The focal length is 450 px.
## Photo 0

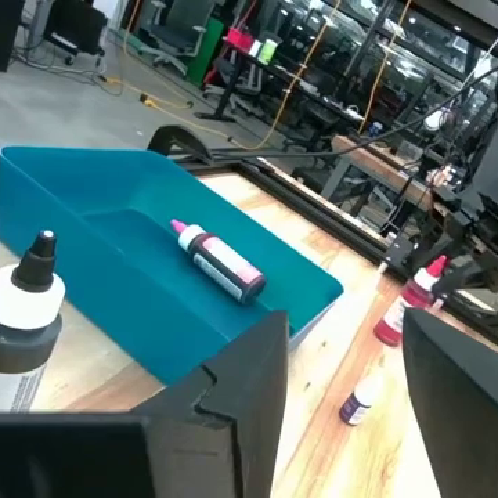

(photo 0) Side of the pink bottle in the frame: right.
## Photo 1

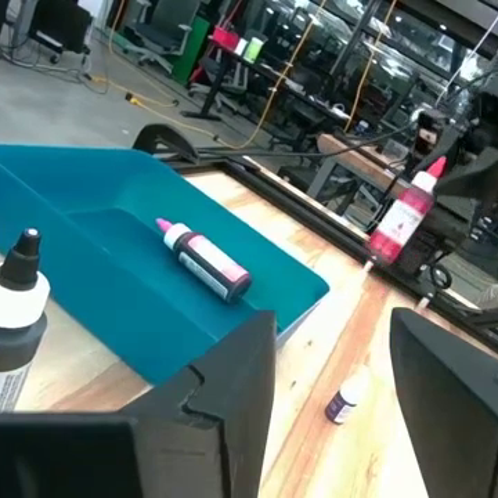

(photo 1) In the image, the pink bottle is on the right.
